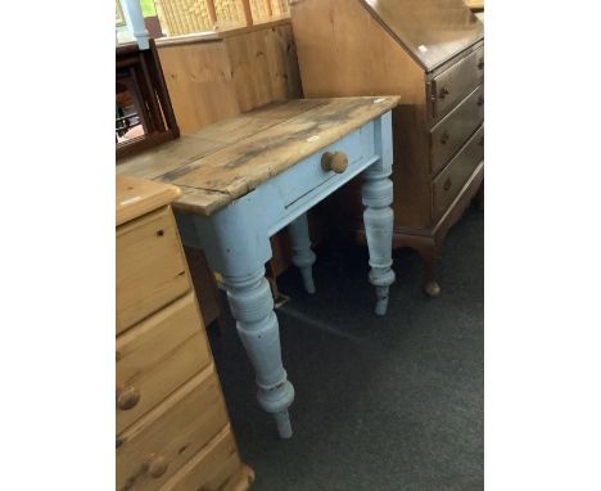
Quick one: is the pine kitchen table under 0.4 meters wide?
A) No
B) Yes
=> A) No
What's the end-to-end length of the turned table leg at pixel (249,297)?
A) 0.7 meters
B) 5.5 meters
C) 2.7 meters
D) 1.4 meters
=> A) 0.7 meters
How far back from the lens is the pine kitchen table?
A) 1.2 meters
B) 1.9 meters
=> B) 1.9 meters
